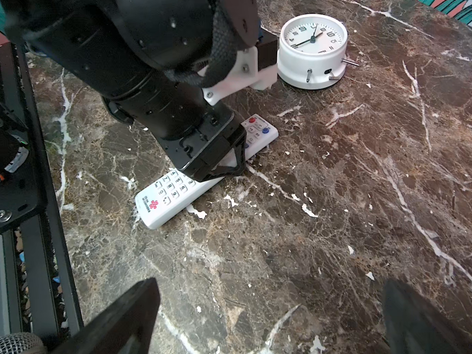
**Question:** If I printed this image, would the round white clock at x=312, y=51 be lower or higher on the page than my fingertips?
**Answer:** Higher

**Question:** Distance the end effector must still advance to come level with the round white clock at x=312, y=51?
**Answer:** Around 31.2 centimeters

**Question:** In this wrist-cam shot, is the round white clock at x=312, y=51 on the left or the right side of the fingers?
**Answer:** Right

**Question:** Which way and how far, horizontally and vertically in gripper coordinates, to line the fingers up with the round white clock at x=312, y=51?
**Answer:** Right: 7.0 centimeters; up: 6.9 centimeters

